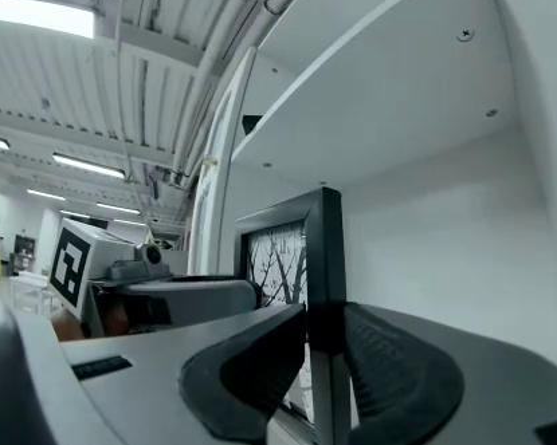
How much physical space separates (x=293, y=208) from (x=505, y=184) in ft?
0.96

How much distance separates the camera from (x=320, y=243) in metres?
0.11

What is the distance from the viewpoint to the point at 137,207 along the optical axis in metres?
4.70

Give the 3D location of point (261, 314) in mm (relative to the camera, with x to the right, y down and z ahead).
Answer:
(-10, 46, 99)

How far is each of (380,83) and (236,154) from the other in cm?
23.4

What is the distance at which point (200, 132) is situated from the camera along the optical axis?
175.6cm

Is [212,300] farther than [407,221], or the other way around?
[407,221]

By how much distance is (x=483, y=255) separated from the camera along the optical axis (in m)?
0.19

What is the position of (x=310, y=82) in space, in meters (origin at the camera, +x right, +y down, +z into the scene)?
(0.026, -0.134, 0.165)

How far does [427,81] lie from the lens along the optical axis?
0.13 m

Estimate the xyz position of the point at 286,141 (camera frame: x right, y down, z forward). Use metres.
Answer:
(0.009, -0.114, 0.271)

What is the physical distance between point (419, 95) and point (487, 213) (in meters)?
0.19

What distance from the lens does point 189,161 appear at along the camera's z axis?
2.33 meters

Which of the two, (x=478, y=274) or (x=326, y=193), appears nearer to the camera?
(x=326, y=193)

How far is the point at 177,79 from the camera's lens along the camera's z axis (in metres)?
1.62

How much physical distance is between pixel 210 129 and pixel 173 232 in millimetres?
2320

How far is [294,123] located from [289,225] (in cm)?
16.0

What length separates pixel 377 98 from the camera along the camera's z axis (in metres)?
0.17

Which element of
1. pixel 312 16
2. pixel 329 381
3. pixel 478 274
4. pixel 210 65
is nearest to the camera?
pixel 329 381

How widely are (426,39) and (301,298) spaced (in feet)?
0.71

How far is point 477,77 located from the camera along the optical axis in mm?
104

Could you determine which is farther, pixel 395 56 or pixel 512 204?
pixel 512 204

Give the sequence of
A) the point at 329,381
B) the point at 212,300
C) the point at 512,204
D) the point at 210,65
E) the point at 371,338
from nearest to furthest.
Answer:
the point at 371,338, the point at 329,381, the point at 212,300, the point at 512,204, the point at 210,65
